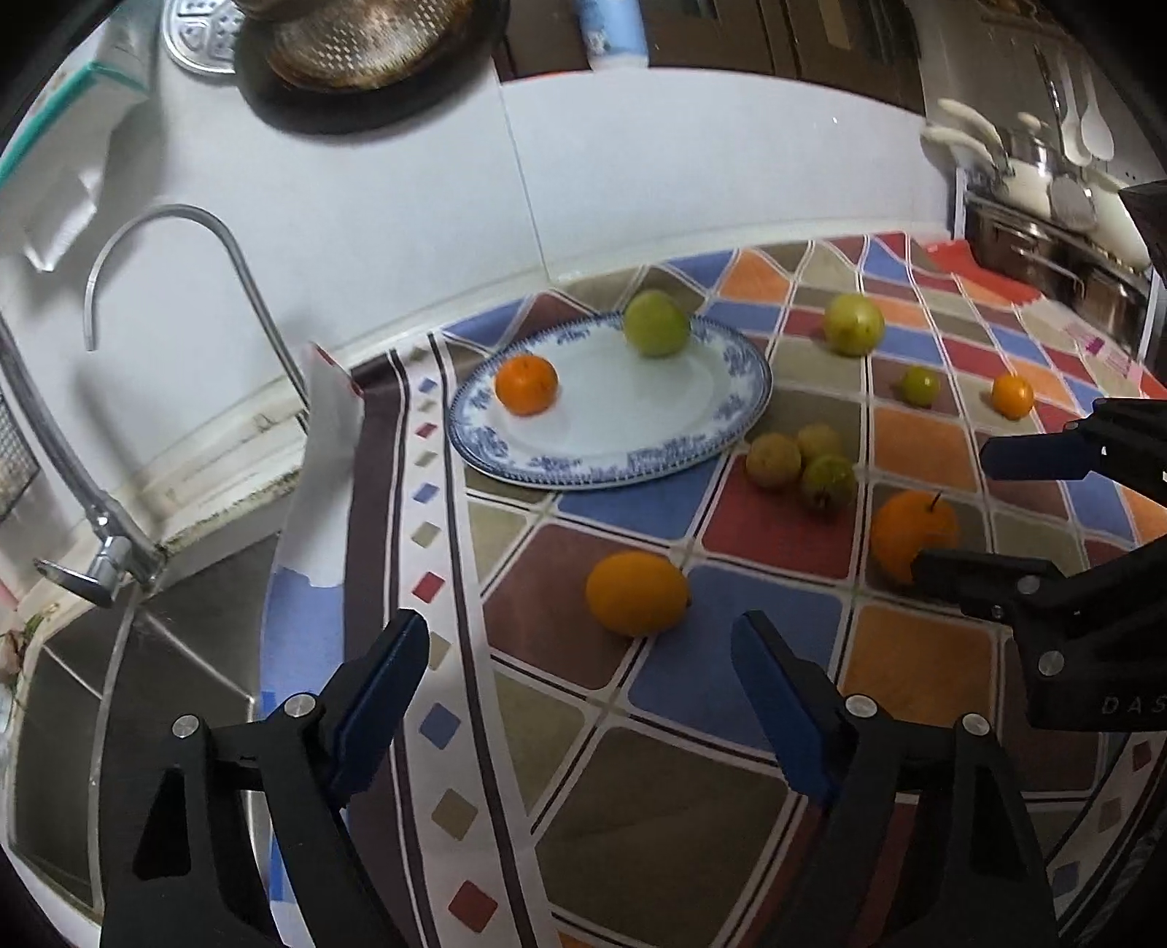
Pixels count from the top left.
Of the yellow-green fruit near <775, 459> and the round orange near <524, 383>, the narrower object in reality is the yellow-green fruit.
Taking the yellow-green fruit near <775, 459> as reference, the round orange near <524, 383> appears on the left side in the photo.
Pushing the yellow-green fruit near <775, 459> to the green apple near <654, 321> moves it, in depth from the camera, farther
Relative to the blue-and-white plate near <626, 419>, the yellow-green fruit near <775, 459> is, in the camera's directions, 6.3 cm to the right, 3.0 cm down and 7.7 cm back.
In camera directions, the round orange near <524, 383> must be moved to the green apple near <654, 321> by 8.8 cm to the right, 5.2 cm up and 2.0 cm forward.
